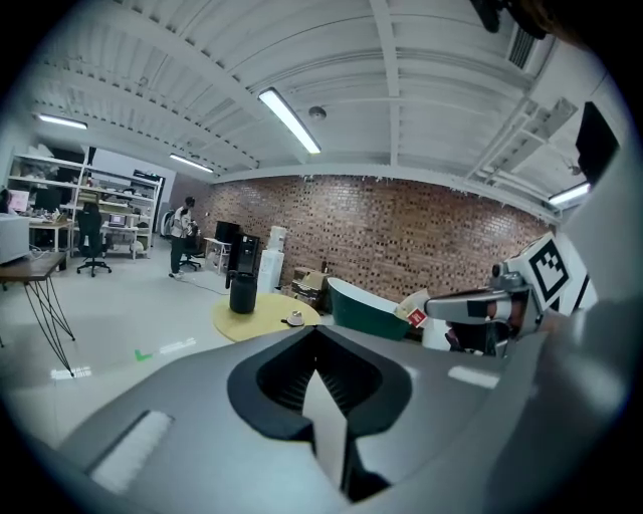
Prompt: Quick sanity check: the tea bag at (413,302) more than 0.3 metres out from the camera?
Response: Nope.

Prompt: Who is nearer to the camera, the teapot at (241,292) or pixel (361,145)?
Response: The teapot at (241,292).

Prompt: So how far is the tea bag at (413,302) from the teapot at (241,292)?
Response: About 0.71 metres.

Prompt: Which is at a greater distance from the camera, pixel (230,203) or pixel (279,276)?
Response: Pixel (230,203).

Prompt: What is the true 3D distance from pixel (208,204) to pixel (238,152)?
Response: About 2.28 metres.

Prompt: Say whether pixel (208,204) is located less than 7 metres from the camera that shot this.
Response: Yep.

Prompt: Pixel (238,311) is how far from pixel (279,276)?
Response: About 2.13 metres.

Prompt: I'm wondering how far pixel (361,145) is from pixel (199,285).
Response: About 3.69 metres.

